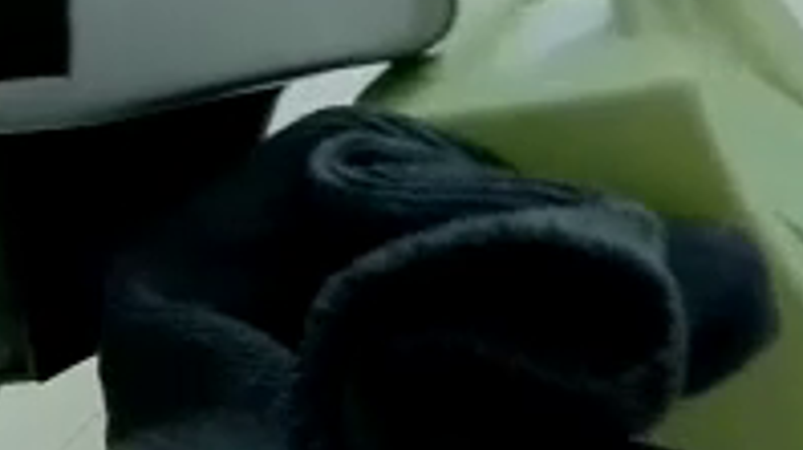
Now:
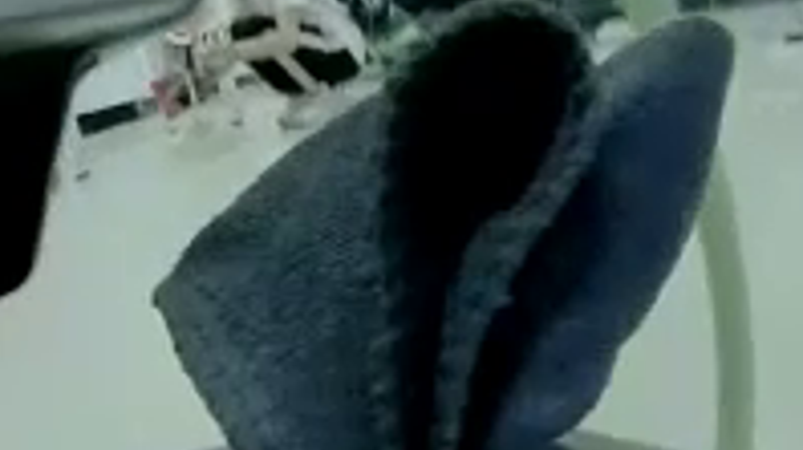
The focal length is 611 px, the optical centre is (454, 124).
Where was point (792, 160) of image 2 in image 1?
out of view
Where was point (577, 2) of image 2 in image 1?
out of view
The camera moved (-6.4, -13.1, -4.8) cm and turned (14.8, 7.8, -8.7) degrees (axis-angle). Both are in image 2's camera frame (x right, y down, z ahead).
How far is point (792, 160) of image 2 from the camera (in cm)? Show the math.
Same point in image 1: out of view, so can't triangulate
Estimated depth ≈ 79.5 cm
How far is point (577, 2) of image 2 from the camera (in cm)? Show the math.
Same point in image 1: out of view, so can't triangulate
Estimated depth ≈ 370.4 cm
